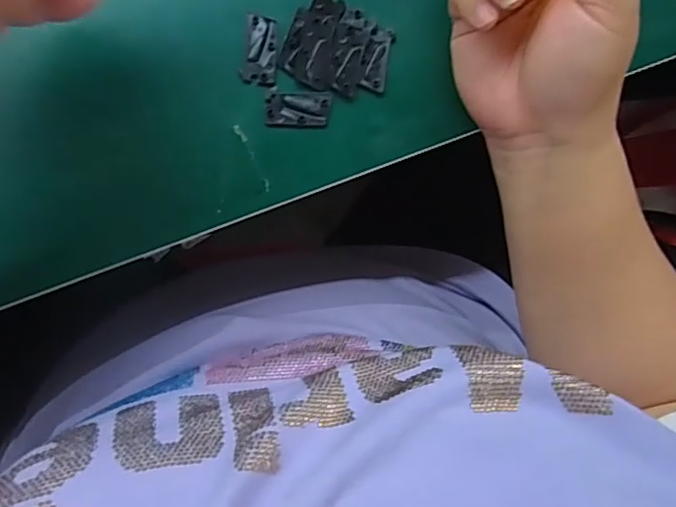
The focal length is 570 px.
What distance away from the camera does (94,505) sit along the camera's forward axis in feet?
0.63

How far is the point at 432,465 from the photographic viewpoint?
206mm

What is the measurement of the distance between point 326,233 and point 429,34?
11.04 inches

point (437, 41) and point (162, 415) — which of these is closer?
point (162, 415)

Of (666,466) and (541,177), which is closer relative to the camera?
(666,466)

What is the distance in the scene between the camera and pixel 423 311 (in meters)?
0.39

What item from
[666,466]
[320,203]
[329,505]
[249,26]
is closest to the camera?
[329,505]

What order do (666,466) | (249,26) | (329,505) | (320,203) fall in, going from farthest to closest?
(320,203)
(249,26)
(666,466)
(329,505)

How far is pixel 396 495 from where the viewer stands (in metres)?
0.20

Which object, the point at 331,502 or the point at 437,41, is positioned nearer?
the point at 331,502

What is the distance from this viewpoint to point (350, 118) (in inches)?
11.87

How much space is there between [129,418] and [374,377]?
0.10 meters

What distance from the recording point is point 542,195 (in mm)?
300

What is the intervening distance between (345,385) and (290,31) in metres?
0.18

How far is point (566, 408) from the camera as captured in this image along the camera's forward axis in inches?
8.92

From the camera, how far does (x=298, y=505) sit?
19.4 cm

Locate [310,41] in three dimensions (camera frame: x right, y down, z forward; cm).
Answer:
(-1.4, -10.8, 29.0)

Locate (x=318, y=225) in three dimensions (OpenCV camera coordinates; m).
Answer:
(-0.019, -0.027, 0.552)

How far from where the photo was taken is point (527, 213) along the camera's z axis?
0.31 m

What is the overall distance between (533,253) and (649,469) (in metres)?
0.14

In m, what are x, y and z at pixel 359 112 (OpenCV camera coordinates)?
(0.011, -0.075, 0.302)

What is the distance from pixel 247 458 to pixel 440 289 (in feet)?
0.87

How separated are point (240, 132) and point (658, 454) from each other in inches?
9.29
